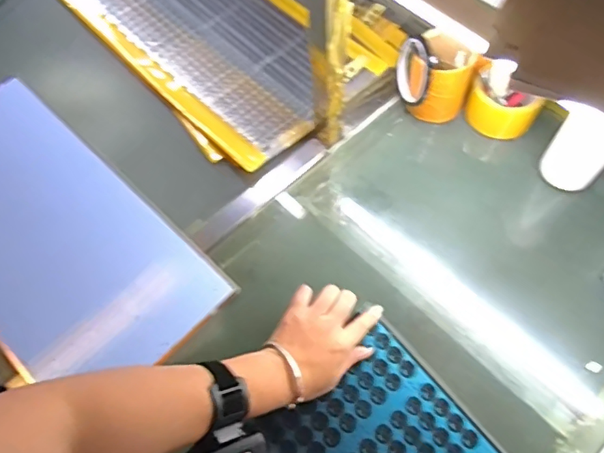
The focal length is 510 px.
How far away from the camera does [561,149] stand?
2.089 ft

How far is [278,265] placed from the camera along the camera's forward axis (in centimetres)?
65.6

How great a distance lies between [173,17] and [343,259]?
1.660ft

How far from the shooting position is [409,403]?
0.555m

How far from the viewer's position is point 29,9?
0.878 metres

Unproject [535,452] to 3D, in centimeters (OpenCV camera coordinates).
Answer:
(24.7, 23.8, 53.0)

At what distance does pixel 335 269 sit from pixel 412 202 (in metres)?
0.158

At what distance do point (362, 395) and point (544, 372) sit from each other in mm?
212

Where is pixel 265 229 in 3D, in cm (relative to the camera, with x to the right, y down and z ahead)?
(-4.7, 0.3, 66.6)

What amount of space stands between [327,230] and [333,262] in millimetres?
43

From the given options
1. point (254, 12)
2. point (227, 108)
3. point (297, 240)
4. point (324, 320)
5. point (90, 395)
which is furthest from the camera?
point (254, 12)

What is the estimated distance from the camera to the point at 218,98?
0.745 m

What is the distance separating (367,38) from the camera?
2.548 ft

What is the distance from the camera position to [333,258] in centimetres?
65.1

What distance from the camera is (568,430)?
538 mm

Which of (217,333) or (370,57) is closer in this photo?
(217,333)

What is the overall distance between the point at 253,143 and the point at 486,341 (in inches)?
15.60

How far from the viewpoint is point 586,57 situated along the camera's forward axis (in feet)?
1.640

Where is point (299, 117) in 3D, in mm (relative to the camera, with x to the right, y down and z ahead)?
(-2, -159, 739)

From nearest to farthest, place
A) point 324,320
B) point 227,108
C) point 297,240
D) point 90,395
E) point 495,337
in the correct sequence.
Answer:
1. point 90,395
2. point 324,320
3. point 495,337
4. point 297,240
5. point 227,108

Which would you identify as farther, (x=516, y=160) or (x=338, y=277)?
(x=516, y=160)

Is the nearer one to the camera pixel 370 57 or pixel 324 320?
pixel 324 320

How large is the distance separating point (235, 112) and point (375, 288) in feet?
1.055
